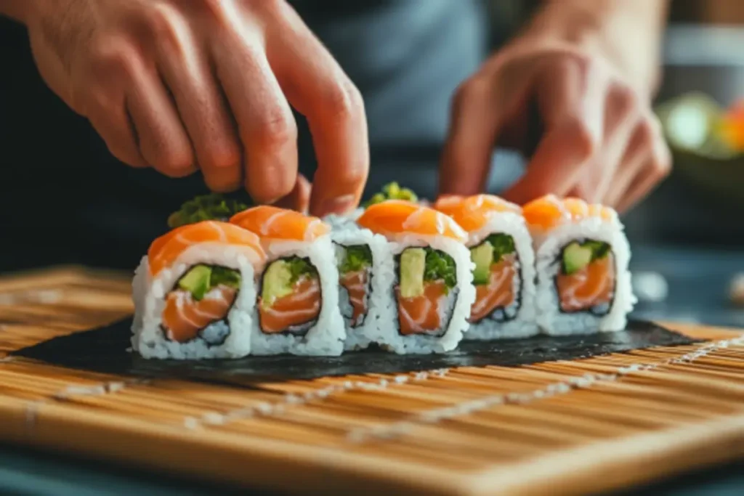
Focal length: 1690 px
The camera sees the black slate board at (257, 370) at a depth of 52.1 cm.
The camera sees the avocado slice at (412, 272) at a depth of 56.8 cm.
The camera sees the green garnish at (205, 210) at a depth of 57.7 cm.
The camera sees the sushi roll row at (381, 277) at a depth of 56.7 cm.
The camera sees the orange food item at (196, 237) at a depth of 54.7 cm.
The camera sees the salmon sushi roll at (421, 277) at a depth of 56.8 cm.
